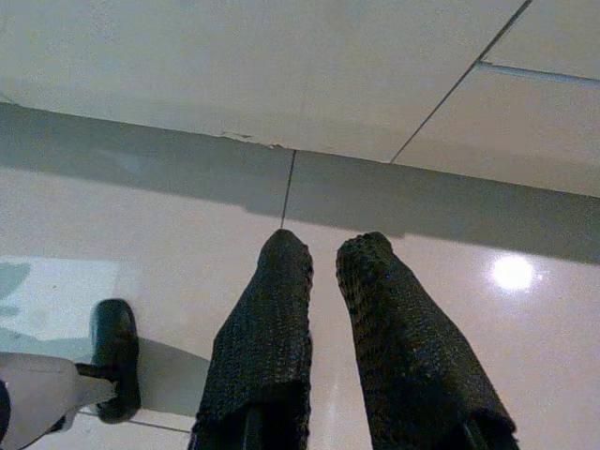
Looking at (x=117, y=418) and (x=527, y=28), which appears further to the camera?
(x=117, y=418)

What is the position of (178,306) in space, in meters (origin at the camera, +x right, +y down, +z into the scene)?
(-0.208, 0.148, 0.641)

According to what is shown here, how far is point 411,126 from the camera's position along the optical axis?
1.540ft

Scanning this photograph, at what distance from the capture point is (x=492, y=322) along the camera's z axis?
654 millimetres

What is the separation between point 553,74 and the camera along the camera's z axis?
1.070 feet

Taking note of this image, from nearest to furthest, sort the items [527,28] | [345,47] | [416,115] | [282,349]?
1. [282,349]
2. [527,28]
3. [345,47]
4. [416,115]

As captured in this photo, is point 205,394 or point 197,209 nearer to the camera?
point 205,394

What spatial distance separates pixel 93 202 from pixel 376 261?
706 millimetres

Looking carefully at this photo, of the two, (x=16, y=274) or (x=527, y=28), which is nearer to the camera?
(x=527, y=28)

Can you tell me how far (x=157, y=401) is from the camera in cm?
61.9

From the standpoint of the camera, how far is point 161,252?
65.5cm

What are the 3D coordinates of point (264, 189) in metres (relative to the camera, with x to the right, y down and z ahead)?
(-0.063, -0.053, 0.669)

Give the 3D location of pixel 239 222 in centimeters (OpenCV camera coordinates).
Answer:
(-10.7, 0.5, 66.1)

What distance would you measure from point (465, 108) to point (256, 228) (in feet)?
1.262

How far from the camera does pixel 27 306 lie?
647 millimetres

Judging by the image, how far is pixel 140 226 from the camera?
663mm

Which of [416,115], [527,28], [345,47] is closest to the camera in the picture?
[527,28]

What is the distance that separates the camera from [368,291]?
0.253ft

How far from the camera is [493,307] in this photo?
0.658 meters

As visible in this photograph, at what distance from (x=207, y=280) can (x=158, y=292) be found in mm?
87

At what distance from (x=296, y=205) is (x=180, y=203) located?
20.6cm

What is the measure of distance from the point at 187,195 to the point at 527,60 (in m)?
0.536

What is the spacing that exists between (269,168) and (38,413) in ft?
1.518
